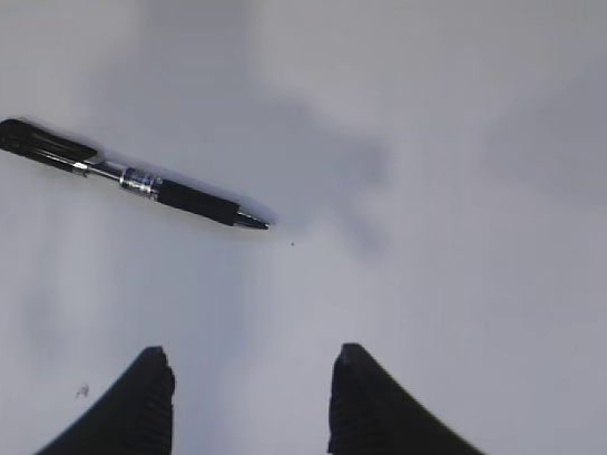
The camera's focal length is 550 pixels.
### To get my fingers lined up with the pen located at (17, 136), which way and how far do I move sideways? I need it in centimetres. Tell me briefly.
That's 10.6 centimetres left.

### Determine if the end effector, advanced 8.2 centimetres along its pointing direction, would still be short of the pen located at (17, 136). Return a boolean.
true

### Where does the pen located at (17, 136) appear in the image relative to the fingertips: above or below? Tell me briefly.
The pen located at (17, 136) appears above the fingertips in the image.

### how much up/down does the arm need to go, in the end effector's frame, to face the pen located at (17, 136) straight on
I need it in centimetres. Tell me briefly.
Just 1.3 centimetres up.

